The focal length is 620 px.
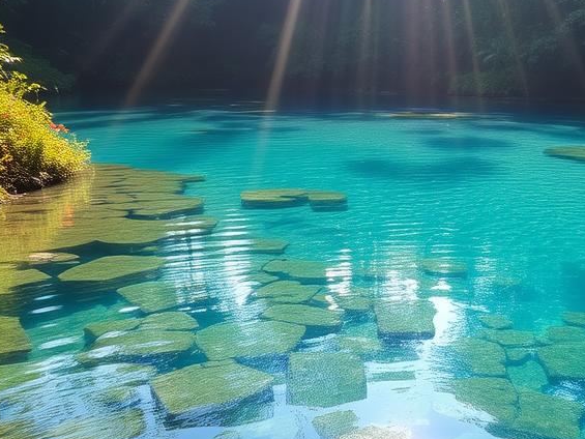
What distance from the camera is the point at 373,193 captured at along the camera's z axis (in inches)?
391

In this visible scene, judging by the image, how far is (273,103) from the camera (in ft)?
92.4

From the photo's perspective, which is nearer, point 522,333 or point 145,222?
point 522,333

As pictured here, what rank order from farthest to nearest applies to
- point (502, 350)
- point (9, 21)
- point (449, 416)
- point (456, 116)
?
point (9, 21) → point (456, 116) → point (502, 350) → point (449, 416)

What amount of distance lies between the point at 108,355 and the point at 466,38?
1288 inches

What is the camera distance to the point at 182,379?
399cm

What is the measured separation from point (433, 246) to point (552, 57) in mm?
26348

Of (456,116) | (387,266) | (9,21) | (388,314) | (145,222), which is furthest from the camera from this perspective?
(9,21)

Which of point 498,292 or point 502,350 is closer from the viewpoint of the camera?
point 502,350

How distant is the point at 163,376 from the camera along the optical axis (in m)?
4.05

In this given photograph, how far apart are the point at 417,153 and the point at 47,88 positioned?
22.0m

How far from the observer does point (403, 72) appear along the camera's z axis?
36078mm

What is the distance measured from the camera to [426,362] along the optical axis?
13.6 feet

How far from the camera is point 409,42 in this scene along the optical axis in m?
35.6

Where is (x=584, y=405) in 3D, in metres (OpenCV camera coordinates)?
(1.76, 1.12, 3.42)

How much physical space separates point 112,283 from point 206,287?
2.71ft

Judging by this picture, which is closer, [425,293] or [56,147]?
[425,293]

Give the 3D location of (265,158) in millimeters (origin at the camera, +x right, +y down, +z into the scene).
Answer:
(-445, -1228, 13483)

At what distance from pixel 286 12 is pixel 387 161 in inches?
1104

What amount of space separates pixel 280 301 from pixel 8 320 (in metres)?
1.93

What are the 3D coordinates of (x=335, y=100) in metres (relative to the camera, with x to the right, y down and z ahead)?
(2.21, -5.39, 29.25)

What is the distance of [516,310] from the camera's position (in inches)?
195

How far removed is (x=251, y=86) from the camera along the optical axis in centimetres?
3778
